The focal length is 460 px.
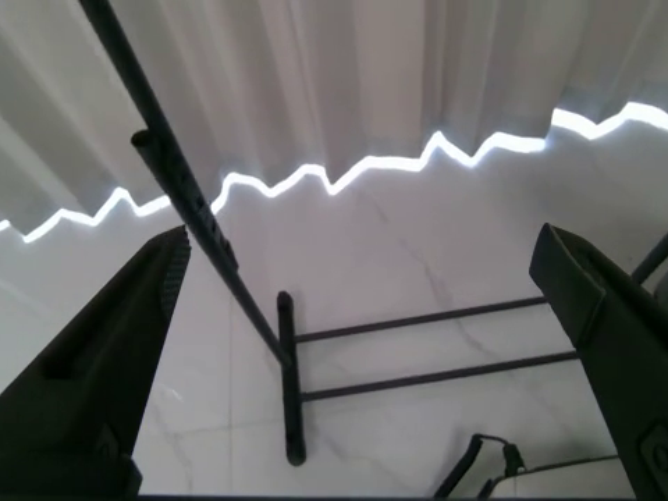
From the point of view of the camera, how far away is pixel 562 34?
1038mm

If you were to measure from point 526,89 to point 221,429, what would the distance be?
1108 mm

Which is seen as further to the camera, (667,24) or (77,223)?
(77,223)

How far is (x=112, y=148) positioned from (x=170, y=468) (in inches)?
30.30

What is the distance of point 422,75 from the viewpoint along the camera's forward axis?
1.078 metres

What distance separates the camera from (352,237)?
122.6 centimetres

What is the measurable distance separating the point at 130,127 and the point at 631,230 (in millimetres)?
1274

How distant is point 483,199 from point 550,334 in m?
0.399

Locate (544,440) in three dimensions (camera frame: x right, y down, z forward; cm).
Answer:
(43.2, 39.0, 93.1)

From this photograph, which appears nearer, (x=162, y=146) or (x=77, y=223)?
(x=162, y=146)

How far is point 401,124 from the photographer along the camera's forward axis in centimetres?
120.8

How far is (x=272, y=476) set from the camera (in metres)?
0.939

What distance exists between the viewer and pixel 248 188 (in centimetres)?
132.8

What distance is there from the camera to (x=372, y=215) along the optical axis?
4.122 feet

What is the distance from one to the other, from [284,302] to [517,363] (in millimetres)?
553

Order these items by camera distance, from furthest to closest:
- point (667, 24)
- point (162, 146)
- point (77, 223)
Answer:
point (77, 223) → point (667, 24) → point (162, 146)

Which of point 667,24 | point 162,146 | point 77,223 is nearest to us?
point 162,146

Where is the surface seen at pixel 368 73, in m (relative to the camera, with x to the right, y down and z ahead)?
(0.080, -0.424, 1.082)

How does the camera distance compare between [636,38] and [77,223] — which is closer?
[636,38]

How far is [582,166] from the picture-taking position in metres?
1.266

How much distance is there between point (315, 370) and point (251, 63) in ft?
2.345

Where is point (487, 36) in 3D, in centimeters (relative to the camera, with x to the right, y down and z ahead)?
(34.1, -47.6, 101.0)

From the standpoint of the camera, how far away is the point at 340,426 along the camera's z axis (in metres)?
0.979
